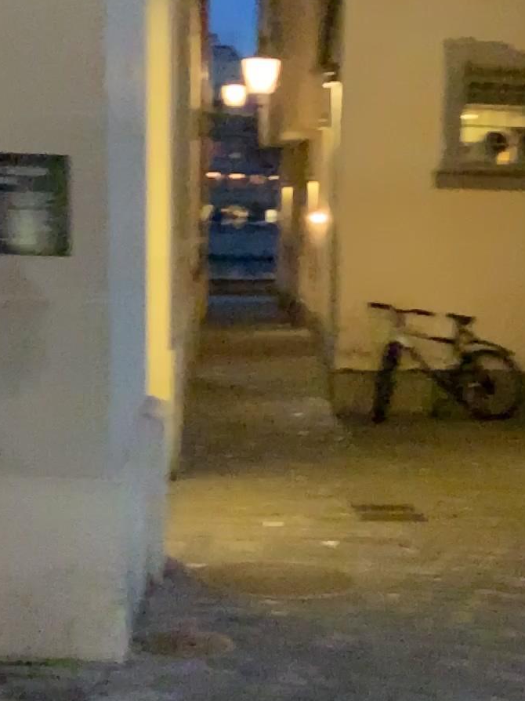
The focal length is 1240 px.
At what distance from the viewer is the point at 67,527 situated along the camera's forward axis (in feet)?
12.1

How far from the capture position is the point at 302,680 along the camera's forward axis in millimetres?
3699

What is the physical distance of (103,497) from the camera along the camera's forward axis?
145 inches

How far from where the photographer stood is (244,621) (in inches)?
168

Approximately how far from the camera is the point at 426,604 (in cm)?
459
